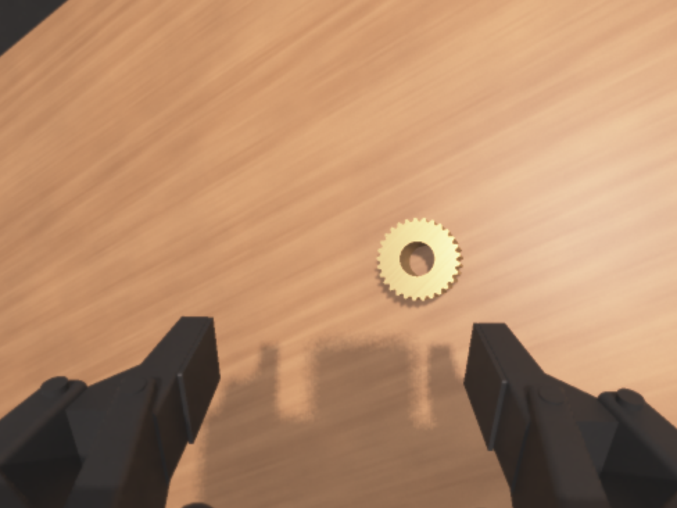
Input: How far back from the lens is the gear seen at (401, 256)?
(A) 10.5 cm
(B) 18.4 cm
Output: (B)
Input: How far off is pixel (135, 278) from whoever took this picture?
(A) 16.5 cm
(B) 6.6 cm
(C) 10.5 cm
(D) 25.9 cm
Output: (D)
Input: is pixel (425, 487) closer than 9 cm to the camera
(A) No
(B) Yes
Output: (A)
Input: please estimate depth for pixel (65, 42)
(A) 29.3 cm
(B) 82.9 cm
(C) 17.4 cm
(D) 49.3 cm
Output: (A)
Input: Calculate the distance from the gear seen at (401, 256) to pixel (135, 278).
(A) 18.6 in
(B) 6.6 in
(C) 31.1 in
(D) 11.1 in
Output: (B)
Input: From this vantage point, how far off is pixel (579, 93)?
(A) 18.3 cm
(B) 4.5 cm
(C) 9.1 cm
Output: (A)
